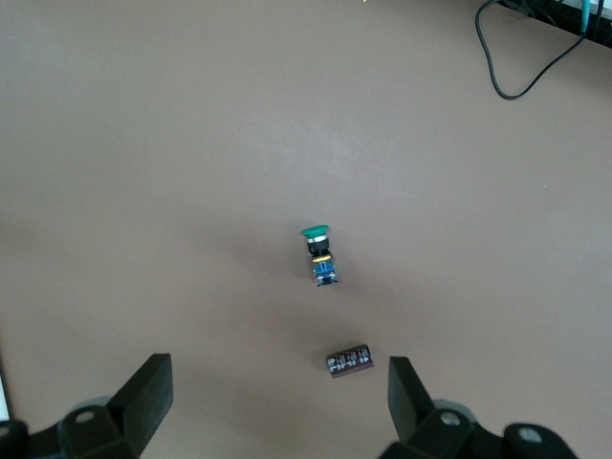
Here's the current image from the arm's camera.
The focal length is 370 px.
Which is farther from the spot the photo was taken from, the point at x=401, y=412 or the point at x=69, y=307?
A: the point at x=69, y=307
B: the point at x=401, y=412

A

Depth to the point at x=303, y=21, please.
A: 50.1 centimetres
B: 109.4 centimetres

A

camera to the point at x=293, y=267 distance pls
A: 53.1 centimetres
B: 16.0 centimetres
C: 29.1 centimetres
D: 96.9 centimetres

A

